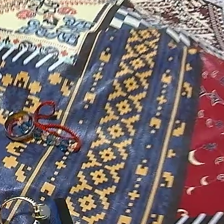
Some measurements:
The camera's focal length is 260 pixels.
[request] Distance of the small stone near 23,215 relative to the point at 144,68, in millimetres? Roughly is fine.
[reply] roughly 133 millimetres
[request] What distance is the small stone near 23,215 from the camera at, in millimetres? Roughly is fine.
[reply] roughly 126 millimetres
[request] Which has more distance from the camera: the point at 158,10 or the point at 144,68?
[reply] the point at 158,10
[request] the depth at the point at 186,172, in millimetres? Roughly is fine.
[reply] roughly 157 millimetres
[request] The point at 187,164 and the point at 94,60: which of them is farther from the lens?
[reply] the point at 94,60
[request] Guess how far the point at 158,78 is from the lens. I need it in millimetres. Roughly is fine.
[reply] roughly 191 millimetres
[request] Report the depth value at the point at 146,152. I need it in millimetres. Roughly is fine.
[reply] roughly 169 millimetres
